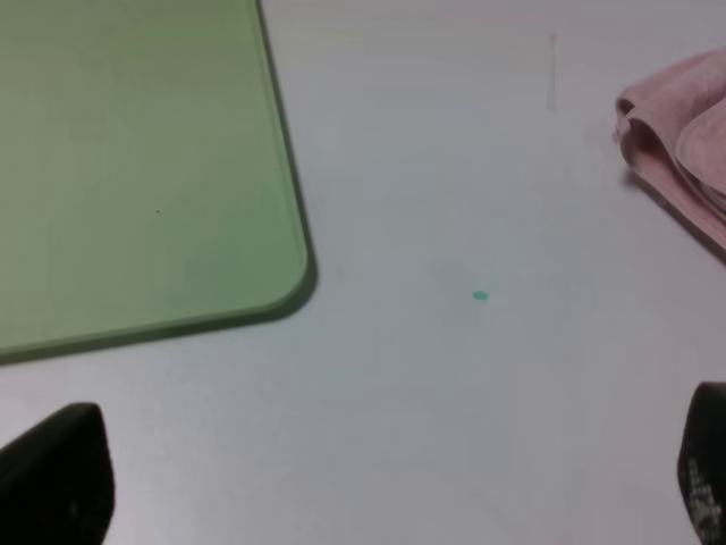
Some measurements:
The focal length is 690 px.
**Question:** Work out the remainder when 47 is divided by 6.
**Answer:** The remainder is 5.

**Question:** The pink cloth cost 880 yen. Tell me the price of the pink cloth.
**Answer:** The pink cloth cost 880 yen.

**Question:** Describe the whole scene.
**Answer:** A flat green tray-like object lies at the upper left of a pale surface, and part of a folded pink cloth is visible at the upper right. A small green mark sits on the surface between them. Dark gripper tips show at the lower left and lower right edges.

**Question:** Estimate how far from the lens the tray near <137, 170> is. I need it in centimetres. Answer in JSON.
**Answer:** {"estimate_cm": 44.7}

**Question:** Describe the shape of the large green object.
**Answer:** It is flat with straight edges and a rounded corner.

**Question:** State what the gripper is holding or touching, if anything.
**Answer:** The gripper isn't visibly holding or touching anything.

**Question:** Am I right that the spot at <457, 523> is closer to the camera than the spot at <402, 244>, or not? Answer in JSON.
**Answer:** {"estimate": true}

